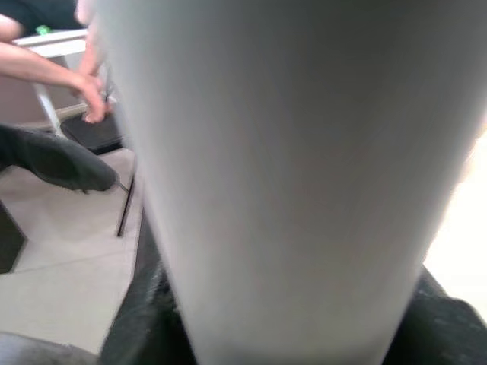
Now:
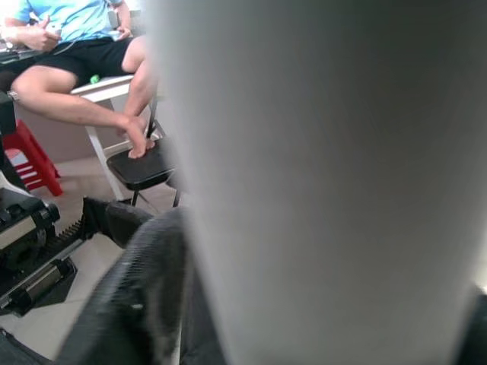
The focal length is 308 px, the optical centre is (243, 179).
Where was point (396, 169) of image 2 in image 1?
out of view
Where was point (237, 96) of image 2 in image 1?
out of view
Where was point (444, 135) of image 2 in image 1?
out of view
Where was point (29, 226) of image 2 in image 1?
out of view
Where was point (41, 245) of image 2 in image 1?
out of view
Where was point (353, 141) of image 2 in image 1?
out of view
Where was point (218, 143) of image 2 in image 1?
out of view
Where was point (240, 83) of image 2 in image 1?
out of view
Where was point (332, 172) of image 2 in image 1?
out of view
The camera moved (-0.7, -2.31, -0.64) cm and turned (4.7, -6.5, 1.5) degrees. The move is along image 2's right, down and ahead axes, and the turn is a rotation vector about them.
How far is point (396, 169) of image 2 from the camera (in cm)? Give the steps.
In image 1: out of view, so can't triangulate
Depth ≈ 4.8 cm
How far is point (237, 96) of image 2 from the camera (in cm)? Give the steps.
In image 1: out of view, so can't triangulate
Depth ≈ 4.8 cm
